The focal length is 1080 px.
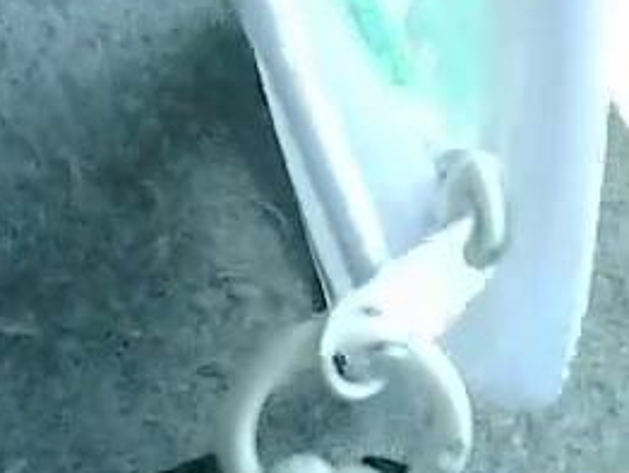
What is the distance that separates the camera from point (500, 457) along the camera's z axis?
0.303 m

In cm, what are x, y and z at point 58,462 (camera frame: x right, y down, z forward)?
(-6.2, 5.5, 26.4)

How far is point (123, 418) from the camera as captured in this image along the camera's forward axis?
0.273m

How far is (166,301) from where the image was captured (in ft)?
0.948

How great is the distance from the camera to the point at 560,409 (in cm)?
31.5

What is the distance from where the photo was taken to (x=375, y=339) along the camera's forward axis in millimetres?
113

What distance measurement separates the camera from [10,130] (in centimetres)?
29.4

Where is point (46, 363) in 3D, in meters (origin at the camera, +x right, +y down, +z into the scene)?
(-0.067, 0.032, 0.273)

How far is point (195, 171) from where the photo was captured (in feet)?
1.004

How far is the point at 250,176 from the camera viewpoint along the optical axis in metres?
0.311

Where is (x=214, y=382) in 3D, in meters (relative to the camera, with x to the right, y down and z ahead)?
(-0.026, 0.039, 0.284)

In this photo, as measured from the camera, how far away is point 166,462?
0.272 meters
